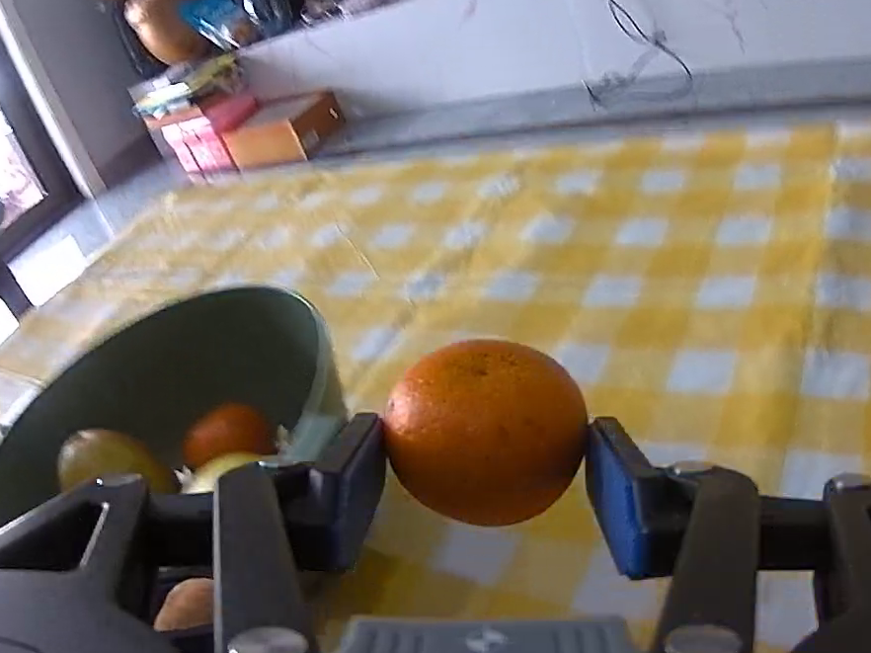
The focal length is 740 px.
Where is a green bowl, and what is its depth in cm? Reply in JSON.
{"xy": [254, 348], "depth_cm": 36.2}
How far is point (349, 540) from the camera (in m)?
0.103
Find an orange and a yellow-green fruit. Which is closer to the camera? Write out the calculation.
Orange: pixel (485, 423), depth ≈ 13.3 cm
Yellow-green fruit: pixel (95, 454), depth ≈ 30.3 cm
Depths: 13.3 < 30.3
Closer to the camera: orange
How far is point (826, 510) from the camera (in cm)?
8.5
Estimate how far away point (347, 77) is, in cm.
204.5
